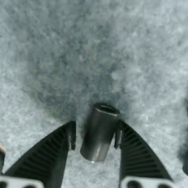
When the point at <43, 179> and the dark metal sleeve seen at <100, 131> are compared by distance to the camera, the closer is the point at <43, 179>.
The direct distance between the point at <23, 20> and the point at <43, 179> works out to three inches.
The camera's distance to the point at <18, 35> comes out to four inches.
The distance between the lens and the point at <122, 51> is four inches.
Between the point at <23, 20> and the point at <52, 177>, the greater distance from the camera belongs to the point at <23, 20>.
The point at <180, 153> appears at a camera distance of five inches.
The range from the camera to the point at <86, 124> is five inches.
